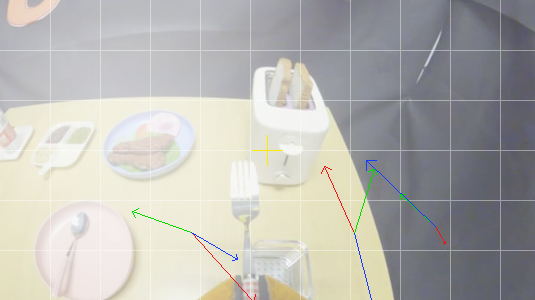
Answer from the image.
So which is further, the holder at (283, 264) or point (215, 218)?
Point (215, 218)
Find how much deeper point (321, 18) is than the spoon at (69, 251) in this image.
Roughly 32.9 cm
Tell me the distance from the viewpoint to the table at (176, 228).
Roughly 37.3 cm
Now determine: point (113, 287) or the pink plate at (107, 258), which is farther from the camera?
The pink plate at (107, 258)
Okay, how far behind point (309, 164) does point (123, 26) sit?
Roughly 10.2 cm
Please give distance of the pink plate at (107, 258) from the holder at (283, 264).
Roughly 29.0 cm
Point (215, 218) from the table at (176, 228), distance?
Roughly 7.2 cm
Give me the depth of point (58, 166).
Roughly 39.5 cm
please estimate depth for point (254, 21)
Roughly 60.2 cm
